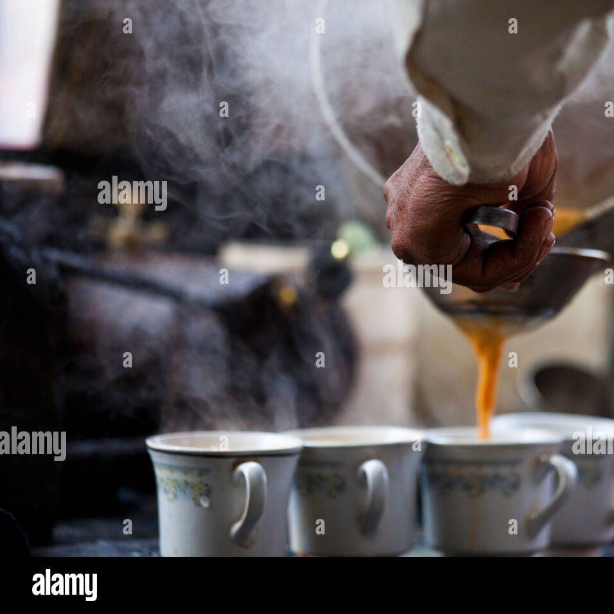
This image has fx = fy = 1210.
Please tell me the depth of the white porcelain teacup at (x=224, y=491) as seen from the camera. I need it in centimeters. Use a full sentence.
The white porcelain teacup at (x=224, y=491) is at a depth of 60.9 cm.
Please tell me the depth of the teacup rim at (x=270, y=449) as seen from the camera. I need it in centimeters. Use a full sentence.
The teacup rim at (x=270, y=449) is at a depth of 62.0 cm.
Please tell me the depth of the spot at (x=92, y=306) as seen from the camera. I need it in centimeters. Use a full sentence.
The spot at (x=92, y=306) is at a depth of 82.8 cm.
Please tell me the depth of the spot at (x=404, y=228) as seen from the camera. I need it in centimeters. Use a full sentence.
The spot at (x=404, y=228) is at a depth of 50.2 cm.
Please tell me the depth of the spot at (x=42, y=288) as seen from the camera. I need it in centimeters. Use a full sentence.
The spot at (x=42, y=288) is at a depth of 65.3 cm.
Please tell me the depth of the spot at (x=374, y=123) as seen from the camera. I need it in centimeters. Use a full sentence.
The spot at (x=374, y=123) is at a depth of 67.7 cm.
